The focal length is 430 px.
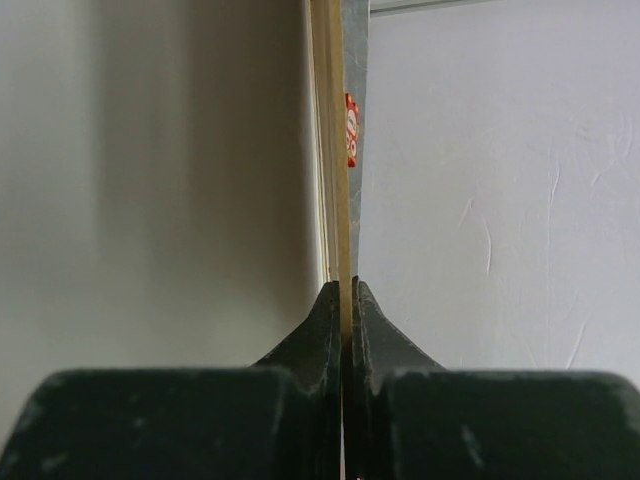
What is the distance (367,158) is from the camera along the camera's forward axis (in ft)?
1.979

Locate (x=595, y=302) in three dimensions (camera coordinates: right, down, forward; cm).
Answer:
(32.6, 7.4, 48.6)

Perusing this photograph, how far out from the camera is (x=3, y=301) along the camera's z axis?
11.4 cm

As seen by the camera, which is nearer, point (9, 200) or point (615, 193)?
point (9, 200)

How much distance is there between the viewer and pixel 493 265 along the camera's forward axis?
533 millimetres

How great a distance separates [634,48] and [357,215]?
39.7cm

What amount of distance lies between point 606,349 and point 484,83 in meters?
0.365

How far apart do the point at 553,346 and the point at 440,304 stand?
0.467ft

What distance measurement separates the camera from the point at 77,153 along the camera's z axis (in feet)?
0.421

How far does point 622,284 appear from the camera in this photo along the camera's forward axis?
47.7 cm

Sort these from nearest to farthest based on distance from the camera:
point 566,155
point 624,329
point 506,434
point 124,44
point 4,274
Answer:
point 506,434
point 4,274
point 124,44
point 624,329
point 566,155

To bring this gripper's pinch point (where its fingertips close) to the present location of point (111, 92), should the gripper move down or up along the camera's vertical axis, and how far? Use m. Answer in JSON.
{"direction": "up", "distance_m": 0.062}

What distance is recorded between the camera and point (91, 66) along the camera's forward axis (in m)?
0.132

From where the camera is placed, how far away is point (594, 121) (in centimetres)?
50.5

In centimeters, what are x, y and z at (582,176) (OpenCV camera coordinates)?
(32.2, -7.8, 50.5)

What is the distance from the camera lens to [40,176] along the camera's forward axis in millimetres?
121

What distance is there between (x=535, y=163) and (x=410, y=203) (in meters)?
0.165

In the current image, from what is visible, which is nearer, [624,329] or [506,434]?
[506,434]

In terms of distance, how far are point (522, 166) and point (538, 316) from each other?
0.620 ft

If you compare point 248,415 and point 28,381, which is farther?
point 28,381

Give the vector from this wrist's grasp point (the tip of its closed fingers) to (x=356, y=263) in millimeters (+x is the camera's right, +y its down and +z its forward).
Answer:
(38, 13, 410)

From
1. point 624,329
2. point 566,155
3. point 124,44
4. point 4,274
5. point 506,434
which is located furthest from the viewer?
point 566,155

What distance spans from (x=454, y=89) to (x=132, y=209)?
1.739 feet

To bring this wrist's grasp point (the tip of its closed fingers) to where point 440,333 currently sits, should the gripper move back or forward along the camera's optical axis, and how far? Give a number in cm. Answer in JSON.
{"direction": "forward", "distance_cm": 39.9}

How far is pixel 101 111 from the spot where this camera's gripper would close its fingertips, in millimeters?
95

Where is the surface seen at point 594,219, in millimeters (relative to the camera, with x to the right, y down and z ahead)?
(331, -25, 495)

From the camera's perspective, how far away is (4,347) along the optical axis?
11.4 cm
